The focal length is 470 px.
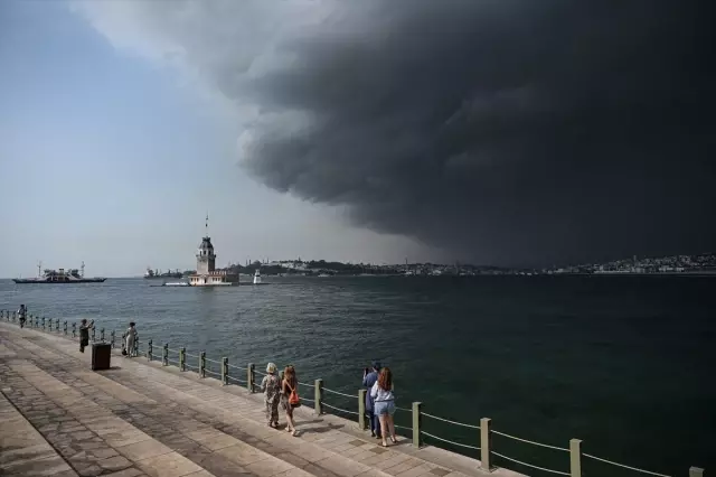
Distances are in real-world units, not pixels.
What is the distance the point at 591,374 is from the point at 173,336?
47.4 meters

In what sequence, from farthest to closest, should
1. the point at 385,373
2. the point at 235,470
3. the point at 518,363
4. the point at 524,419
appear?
the point at 518,363, the point at 524,419, the point at 385,373, the point at 235,470

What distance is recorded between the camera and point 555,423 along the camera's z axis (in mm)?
23484

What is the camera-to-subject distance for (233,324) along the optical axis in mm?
73438

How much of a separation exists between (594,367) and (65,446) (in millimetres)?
40494

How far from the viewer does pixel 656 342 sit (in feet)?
183

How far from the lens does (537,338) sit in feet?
186

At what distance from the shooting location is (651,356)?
4597 centimetres

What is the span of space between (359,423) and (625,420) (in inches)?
731

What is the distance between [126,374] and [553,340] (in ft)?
159

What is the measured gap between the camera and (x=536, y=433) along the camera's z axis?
21.8m

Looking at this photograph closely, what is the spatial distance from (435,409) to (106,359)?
661 inches

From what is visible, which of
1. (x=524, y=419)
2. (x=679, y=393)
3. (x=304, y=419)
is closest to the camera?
(x=304, y=419)

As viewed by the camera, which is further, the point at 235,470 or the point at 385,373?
the point at 385,373

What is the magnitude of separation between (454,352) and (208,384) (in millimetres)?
32324

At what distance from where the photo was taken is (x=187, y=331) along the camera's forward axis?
63.8 meters

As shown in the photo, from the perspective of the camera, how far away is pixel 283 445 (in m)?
11.4

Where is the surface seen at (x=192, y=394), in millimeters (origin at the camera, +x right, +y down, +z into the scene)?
(-5993, 5668, 16922)

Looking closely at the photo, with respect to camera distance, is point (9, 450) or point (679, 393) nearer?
point (9, 450)

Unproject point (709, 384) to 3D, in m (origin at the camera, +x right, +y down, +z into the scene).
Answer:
(25.72, 10.67, 34.06)

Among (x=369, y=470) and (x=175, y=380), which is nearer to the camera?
(x=369, y=470)

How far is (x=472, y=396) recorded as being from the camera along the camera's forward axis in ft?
93.7

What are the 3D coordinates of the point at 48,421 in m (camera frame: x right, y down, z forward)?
(-8.15, 4.82, 12.28)
